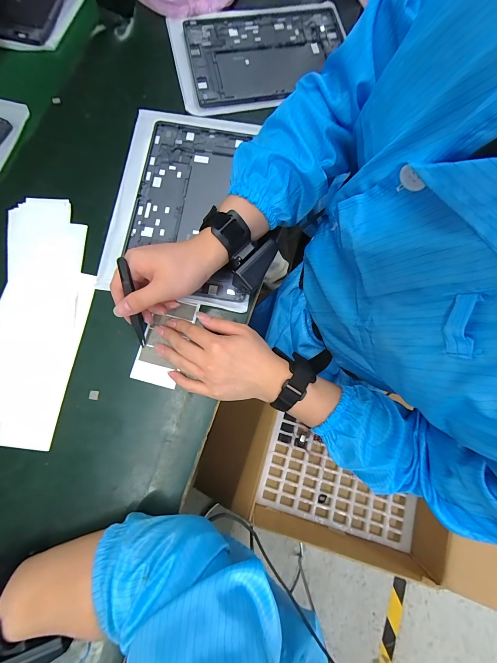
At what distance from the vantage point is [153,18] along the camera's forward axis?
46.4cm

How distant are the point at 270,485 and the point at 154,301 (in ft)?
2.531

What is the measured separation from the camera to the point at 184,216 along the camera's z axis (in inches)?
15.03

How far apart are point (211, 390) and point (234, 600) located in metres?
0.177

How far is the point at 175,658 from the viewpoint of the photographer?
0.182m

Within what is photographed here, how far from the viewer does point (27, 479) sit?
0.312 meters

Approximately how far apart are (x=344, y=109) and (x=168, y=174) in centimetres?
24.4

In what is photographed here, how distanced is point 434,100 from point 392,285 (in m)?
0.117

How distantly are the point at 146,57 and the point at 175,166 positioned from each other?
0.636 feet

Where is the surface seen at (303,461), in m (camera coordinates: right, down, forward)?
(0.174, 0.411, 0.868)

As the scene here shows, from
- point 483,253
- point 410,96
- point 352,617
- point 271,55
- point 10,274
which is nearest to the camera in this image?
point 483,253

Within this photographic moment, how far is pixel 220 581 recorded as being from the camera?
217mm

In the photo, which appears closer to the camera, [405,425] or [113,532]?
[113,532]

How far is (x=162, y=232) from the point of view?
375 millimetres

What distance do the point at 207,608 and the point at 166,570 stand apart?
5.1cm

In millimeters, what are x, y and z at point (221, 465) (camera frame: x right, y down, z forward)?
(-77, 385, 789)

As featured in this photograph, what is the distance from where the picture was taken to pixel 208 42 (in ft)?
1.457

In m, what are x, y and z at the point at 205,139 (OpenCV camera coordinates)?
(-0.064, -0.285, 0.407)

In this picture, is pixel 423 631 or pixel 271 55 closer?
pixel 271 55

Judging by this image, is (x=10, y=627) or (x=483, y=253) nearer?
(x=483, y=253)

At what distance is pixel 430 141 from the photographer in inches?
7.12

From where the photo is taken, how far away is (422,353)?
19.5cm

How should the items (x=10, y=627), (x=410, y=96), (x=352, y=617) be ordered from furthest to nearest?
(x=352, y=617) → (x=10, y=627) → (x=410, y=96)
